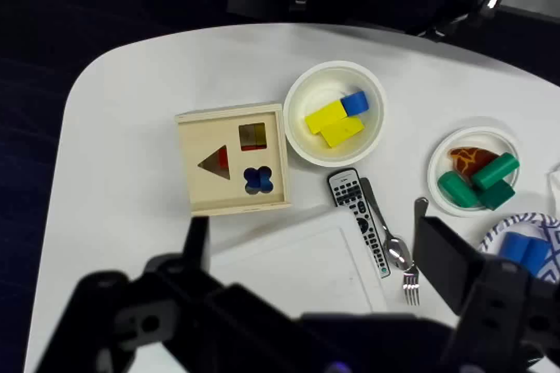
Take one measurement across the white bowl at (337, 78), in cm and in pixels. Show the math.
Real size ≈ 15.7 cm
Edges: (334, 61), (334, 166)
Size in the image = 166 - 61 = 105 px
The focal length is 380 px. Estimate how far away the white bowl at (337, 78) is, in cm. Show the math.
Distance = focal length · real size / size in the image = 380 · 15.7 / 105 = 56.8 cm
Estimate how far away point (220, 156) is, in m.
0.522
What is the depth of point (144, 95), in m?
0.621
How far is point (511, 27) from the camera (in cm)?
126.4
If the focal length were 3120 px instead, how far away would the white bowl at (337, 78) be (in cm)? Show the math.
Distance = focal length · real size / size in the image = 3120 · 15.7 / 105 = 466.5 cm
